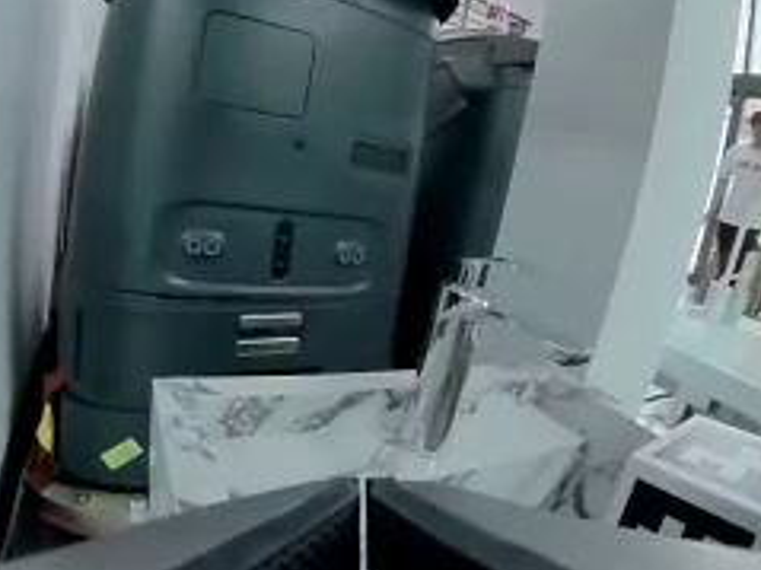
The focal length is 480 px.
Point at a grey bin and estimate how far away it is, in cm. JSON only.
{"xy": [243, 202], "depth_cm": 65.4}
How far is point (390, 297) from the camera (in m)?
0.835
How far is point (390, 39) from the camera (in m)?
0.709
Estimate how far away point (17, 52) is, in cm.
59.9
